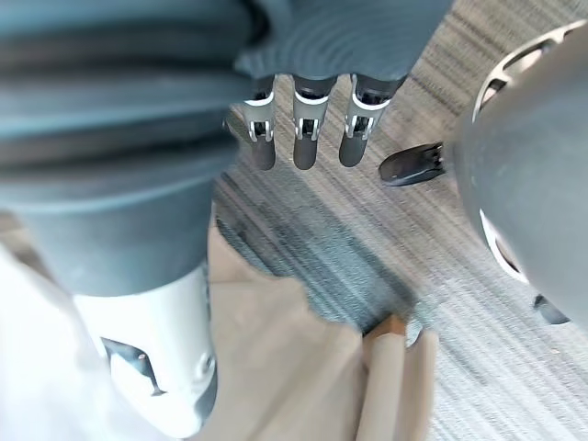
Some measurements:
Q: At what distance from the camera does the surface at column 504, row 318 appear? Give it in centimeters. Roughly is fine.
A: 54 cm
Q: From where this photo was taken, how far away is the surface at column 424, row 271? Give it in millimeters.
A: 585 mm
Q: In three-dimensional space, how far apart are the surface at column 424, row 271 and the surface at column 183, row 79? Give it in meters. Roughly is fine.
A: 0.63 m
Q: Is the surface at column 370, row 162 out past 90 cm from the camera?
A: no
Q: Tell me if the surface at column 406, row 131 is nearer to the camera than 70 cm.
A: yes
